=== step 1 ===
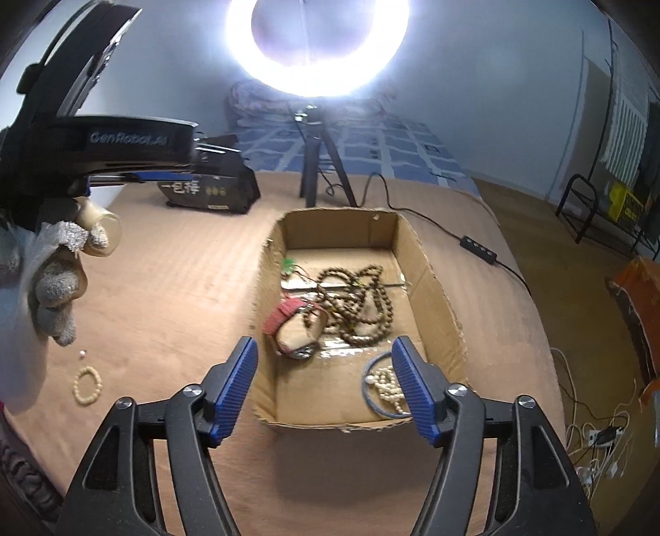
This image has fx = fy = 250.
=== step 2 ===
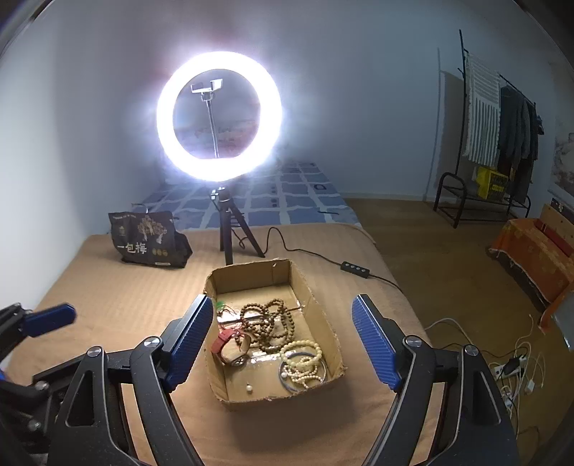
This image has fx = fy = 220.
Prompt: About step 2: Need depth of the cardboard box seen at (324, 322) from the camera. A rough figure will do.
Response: approx. 31 centimetres

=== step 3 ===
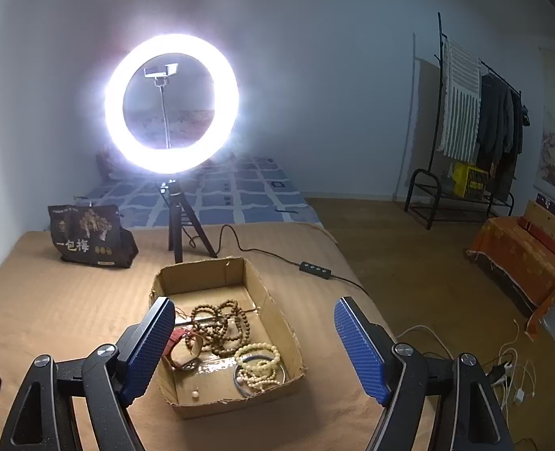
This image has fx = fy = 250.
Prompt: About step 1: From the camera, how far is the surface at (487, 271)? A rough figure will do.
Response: approx. 34 centimetres

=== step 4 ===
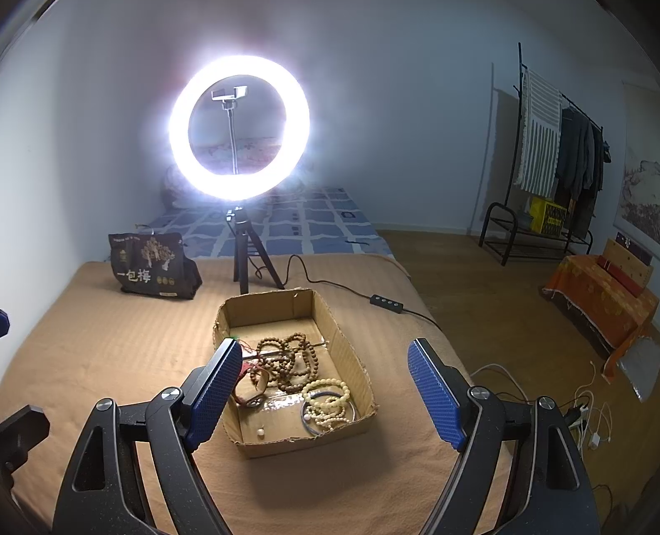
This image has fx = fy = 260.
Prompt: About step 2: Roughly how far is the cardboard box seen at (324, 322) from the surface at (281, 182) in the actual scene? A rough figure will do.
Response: approx. 91 centimetres

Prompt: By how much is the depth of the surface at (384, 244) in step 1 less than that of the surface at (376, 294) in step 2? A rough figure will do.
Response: 6 centimetres

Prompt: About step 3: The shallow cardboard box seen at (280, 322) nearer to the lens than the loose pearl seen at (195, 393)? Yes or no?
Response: no

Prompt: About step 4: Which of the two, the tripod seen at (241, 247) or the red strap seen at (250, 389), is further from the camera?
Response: the tripod

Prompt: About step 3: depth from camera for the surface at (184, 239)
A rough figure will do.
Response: approx. 60 centimetres

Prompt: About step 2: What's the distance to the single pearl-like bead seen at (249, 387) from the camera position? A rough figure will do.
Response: approx. 26 centimetres

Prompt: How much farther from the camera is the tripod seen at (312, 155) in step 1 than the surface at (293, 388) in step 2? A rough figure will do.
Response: 9 centimetres

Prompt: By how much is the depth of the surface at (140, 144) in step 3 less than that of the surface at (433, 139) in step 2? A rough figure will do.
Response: 109 centimetres

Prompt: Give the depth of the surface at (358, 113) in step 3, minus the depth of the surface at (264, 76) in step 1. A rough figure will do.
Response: 136 centimetres

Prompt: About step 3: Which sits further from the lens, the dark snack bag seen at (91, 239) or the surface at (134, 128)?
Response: the dark snack bag seen at (91, 239)

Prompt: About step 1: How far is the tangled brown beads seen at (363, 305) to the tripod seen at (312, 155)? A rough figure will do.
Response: approx. 23 centimetres

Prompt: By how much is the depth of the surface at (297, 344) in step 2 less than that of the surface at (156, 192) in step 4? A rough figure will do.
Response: 68 centimetres

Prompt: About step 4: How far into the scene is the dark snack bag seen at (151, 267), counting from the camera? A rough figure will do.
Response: approx. 46 centimetres

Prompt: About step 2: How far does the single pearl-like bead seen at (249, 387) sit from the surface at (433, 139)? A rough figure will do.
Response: approx. 215 centimetres

